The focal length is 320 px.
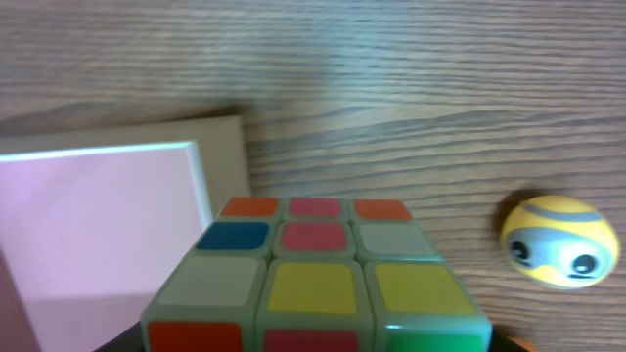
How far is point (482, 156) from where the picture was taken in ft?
0.716

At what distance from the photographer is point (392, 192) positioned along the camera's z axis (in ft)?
0.737

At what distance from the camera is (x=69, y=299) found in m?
0.244

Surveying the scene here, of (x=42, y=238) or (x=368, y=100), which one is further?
(x=42, y=238)

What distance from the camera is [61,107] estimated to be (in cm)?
20.5

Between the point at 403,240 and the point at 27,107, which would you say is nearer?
the point at 403,240

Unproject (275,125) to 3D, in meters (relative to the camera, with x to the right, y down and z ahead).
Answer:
(-0.023, -0.032, 0.210)

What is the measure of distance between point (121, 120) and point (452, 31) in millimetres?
220

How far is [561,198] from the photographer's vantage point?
197 mm

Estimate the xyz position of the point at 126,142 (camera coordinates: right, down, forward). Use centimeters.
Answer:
(-10.0, -1.8, 17.2)

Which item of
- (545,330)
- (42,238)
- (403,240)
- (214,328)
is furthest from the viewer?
(545,330)

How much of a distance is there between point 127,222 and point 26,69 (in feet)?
0.376

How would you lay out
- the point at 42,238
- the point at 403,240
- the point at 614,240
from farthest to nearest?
the point at 42,238
the point at 614,240
the point at 403,240

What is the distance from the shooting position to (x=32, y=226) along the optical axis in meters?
0.227

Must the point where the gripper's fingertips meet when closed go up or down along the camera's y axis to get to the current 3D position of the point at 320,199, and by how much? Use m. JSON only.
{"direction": "up", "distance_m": 0.027}

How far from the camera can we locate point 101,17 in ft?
0.626

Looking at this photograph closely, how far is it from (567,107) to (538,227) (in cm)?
8.6

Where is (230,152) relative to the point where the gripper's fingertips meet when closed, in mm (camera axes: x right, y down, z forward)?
(-48, -48, 96)

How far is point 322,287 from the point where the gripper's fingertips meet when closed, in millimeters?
36

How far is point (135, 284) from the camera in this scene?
240 mm

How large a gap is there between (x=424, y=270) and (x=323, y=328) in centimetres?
2.7

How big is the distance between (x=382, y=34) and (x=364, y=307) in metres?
0.181

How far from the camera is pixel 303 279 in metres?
0.064

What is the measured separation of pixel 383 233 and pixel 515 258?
166mm

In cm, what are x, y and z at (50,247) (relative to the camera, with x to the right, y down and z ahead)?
(-19.2, 5.4, 23.2)

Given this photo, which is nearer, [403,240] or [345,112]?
[403,240]

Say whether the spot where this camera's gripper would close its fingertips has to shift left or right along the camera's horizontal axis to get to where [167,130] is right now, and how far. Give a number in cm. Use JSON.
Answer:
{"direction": "left", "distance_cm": 8.3}
